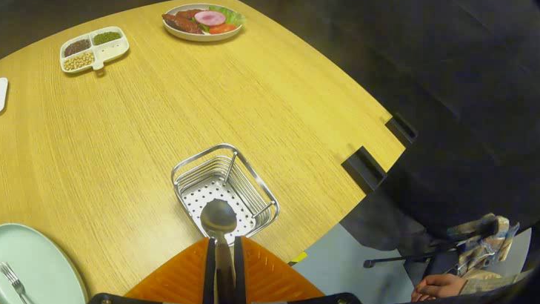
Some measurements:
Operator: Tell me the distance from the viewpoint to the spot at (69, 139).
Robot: about 278 mm
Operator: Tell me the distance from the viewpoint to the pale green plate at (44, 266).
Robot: about 164 mm
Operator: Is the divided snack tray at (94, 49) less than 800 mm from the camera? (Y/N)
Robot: Y
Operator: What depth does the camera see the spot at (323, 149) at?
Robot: about 389 mm
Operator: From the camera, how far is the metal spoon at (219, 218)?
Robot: about 168 mm
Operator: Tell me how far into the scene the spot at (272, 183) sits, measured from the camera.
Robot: about 331 mm
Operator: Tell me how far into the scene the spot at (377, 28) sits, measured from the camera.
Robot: about 615 mm
